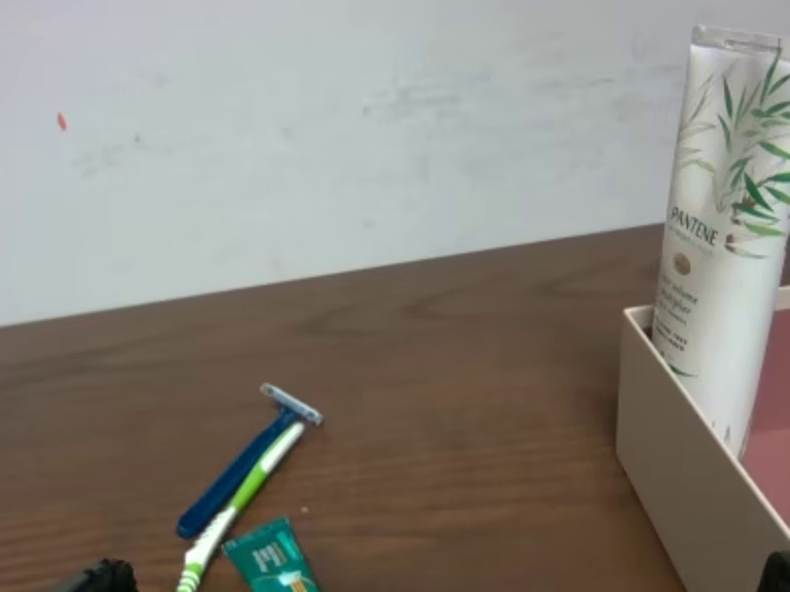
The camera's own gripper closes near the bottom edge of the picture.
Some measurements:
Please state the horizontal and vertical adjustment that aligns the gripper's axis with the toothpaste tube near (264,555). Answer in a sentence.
The sideways and vertical offset from the gripper's axis to the toothpaste tube near (264,555) is 8.1cm to the left and 15.1cm down.

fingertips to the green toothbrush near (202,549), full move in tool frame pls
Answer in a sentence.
Go 11.4cm to the left, 15.3cm down and 17.6cm forward.

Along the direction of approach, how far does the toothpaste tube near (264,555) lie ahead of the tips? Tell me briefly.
16.9cm ahead.

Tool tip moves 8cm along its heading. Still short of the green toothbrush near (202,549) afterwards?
yes

